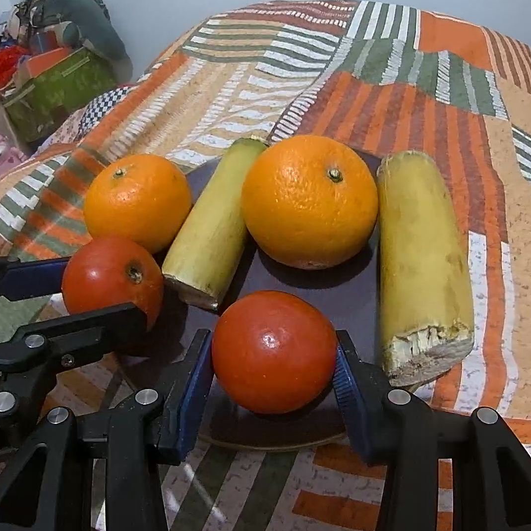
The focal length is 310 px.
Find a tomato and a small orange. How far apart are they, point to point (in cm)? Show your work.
Tomato: at (273, 346), depth ~ 9.2 cm
Small orange: at (309, 194), depth ~ 12.2 cm
Offset across the image ~ 5.6 cm
Depth offset = 12.2 - 9.2 = 3.0 cm
Distance = sqrt(offset across the image**2 + depth offset**2) = sqrt(5.6**2 + 3.0**2) = 6.4 cm
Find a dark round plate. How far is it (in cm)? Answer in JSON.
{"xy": [342, 292], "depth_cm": 14.9}
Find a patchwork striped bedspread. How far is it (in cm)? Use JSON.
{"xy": [246, 69], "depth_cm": 30.0}
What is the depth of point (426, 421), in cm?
6.3
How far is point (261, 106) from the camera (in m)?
0.263
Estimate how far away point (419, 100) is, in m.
0.241
